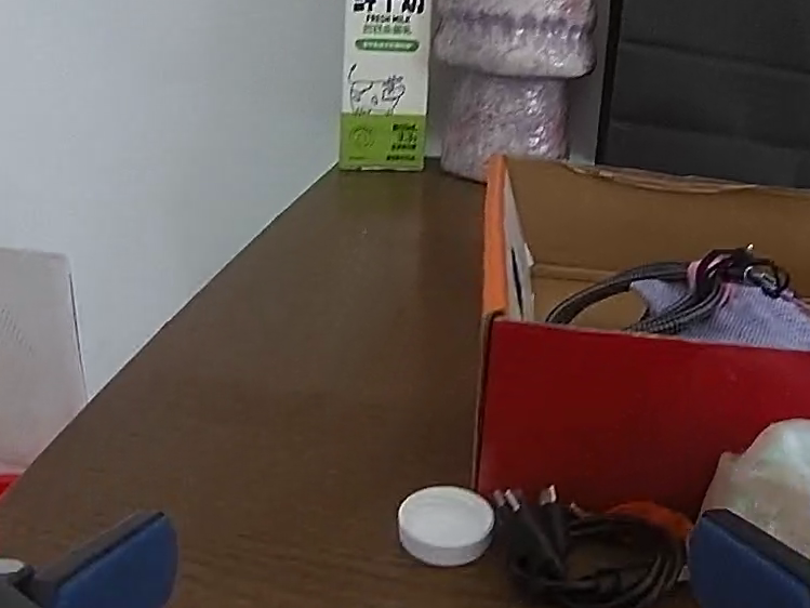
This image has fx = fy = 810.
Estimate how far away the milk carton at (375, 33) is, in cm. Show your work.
True size ~ 6.9 cm
Edge pixels: (346, 32), (430, 36)
Size in pixels = sqrt((430 - 346)**2 + (36 - 32)**2) = 84 px
Distance = focal length * true size / size in pixels = 810 * 6.9 / 84 = 66.5 cm
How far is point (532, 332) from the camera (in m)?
0.236
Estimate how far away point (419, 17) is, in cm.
63.2
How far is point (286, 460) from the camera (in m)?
0.290
